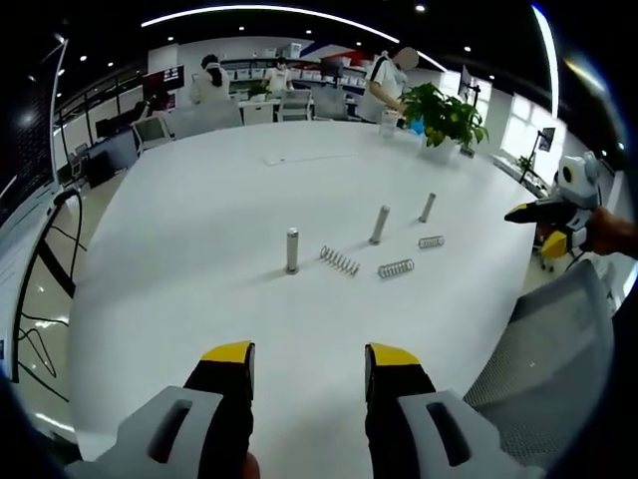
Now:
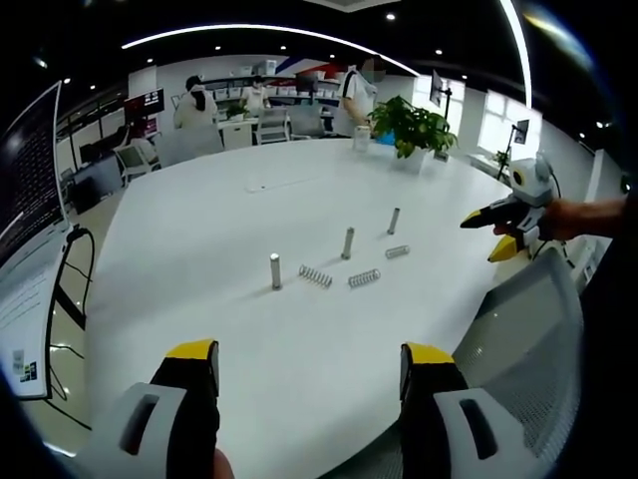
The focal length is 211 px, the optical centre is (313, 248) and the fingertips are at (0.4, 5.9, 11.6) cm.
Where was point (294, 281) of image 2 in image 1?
[314, 265]
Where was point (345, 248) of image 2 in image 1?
[375, 232]
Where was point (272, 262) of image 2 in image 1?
[289, 238]
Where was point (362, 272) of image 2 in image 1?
[394, 262]
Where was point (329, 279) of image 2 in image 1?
[356, 266]
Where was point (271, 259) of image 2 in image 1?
[288, 234]
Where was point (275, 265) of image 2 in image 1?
[293, 243]
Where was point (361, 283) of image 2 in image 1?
[392, 274]
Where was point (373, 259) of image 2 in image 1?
[404, 248]
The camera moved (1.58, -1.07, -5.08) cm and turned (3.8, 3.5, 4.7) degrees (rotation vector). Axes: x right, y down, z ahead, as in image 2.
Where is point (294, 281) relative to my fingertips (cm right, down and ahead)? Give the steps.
Match in image 1: (314, 265)
Lens distortion: small
With the camera's turn undone = (314, 265) rotated by (-3.8, -3.5, -4.7) degrees = (303, 280)
Disparity in x = 303 - 294 = 9 px, too small to triangulate
Depth by eye: about 31.1 cm
Right of the camera = (x - centre x) * depth / focal length = (294 - 313) * 31.1 / 211 = -2.8 cm
Down from the camera = (y - centre y) * depth / focal length = (281 - 248) * 31.1 / 211 = 4.9 cm
From the fingertips = (right, down, depth) - fingertips = (-2.8, 4.9, 31.1) - (0.4, 5.9, 11.6) = (-3.2, -1.0, 19.5) cm
Between the fingers? no
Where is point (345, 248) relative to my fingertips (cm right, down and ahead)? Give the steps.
Match in image 1: (375, 232)
Lens distortion: too large to triangulate
Depth by eye: about 34.6 cm
Right of the camera = (x - centre x) * depth / focal length = (345 - 313) * 34.6 / 211 = 5.2 cm
Down from the camera = (y - centre y) * depth / focal length = (248 - 248) * 34.6 / 211 = 0.0 cm
From the fingertips = (right, down, depth) - fingertips = (5.2, 0.0, 34.6) - (0.4, 5.9, 11.6) = (4.8, -5.9, 23.0) cm
Between the fingers? no
